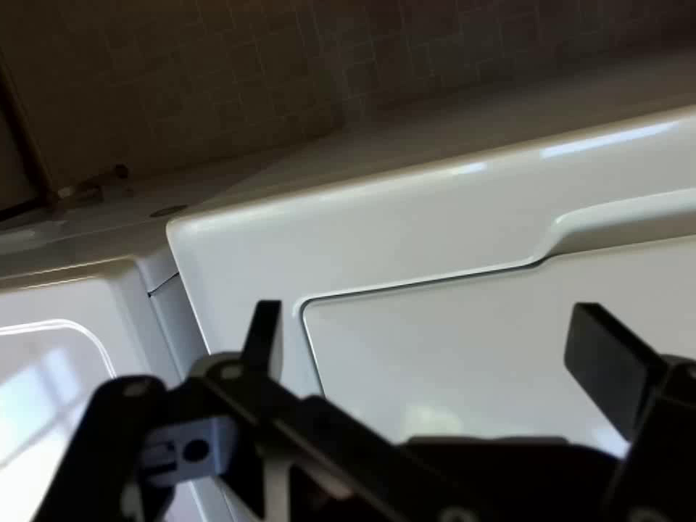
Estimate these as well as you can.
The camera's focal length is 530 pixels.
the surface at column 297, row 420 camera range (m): 0.09
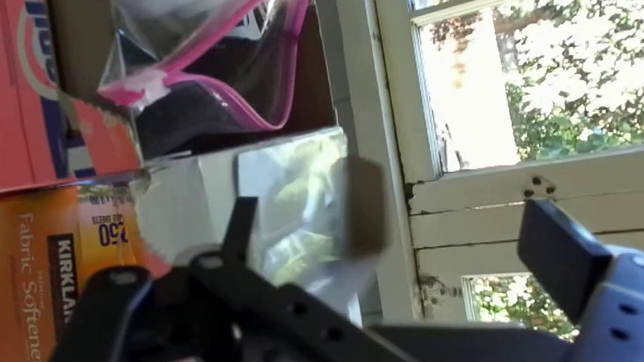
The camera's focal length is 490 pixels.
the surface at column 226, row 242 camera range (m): 0.13
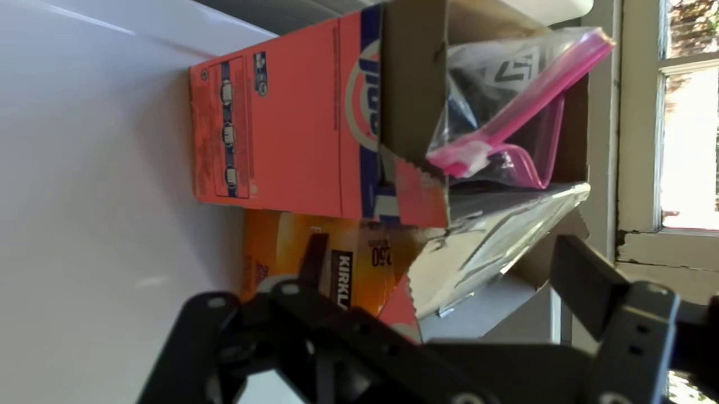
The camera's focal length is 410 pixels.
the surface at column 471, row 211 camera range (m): 0.19
